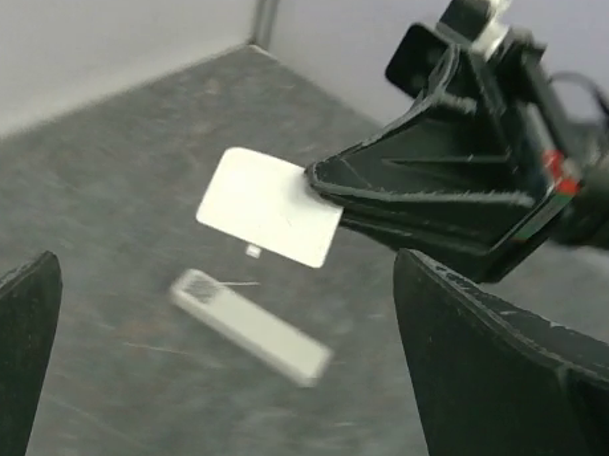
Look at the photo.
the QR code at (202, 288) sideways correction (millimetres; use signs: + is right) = -26
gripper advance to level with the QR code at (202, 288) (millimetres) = 192
